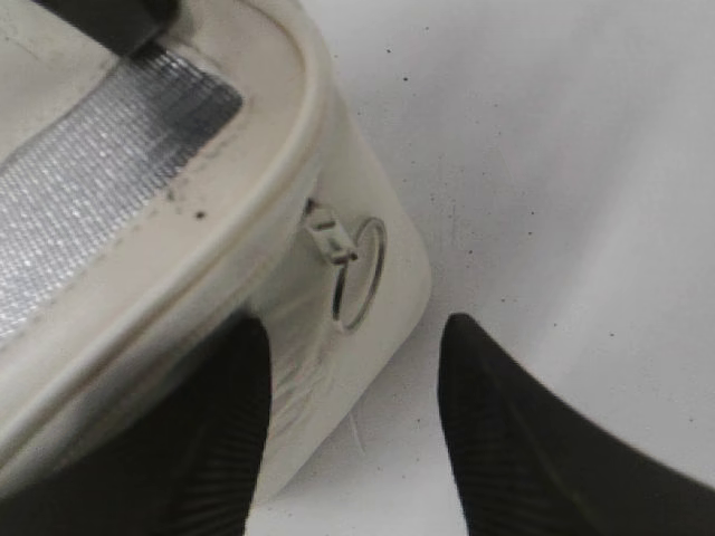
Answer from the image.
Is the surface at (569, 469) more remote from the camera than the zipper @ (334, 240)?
no
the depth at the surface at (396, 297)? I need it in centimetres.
Approximately 17.2 cm.
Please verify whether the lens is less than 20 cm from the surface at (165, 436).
yes
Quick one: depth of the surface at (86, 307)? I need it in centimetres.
The depth is 8.4 cm.
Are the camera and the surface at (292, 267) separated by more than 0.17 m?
no
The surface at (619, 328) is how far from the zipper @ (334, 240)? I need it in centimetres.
Around 12.8 cm, point to point.
